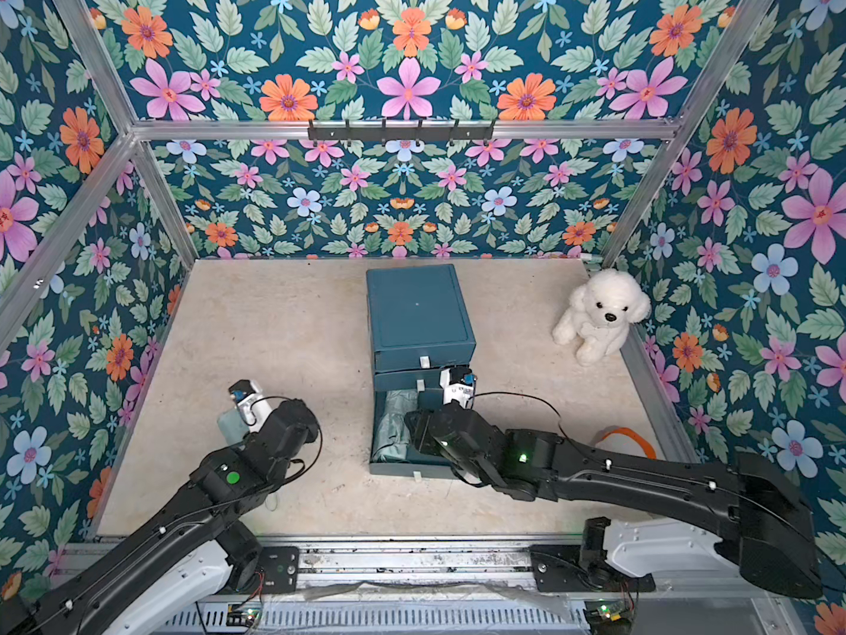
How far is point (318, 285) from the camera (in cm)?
116.8
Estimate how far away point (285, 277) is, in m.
1.190
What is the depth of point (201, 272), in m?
1.227
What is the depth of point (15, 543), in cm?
67.8
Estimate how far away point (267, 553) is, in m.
0.765
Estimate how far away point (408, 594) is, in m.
0.732
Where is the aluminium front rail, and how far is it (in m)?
(503, 586), 0.738 m
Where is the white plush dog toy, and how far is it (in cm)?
(602, 311), 90.6 cm
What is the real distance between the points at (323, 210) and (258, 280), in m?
0.260
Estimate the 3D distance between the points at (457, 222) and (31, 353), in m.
0.955
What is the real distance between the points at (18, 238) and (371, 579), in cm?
80.6
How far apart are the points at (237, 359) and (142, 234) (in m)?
0.374
